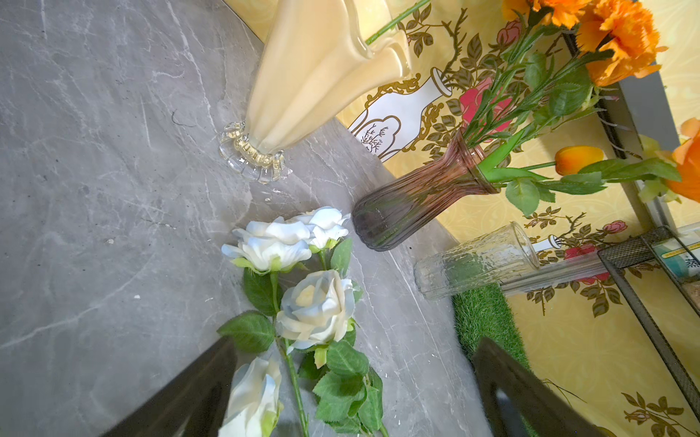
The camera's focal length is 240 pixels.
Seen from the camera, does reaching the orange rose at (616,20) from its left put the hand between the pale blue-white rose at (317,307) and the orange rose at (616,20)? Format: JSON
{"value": "yes"}
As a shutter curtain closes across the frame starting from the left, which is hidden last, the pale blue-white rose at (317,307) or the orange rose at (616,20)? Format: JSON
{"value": "the orange rose"}
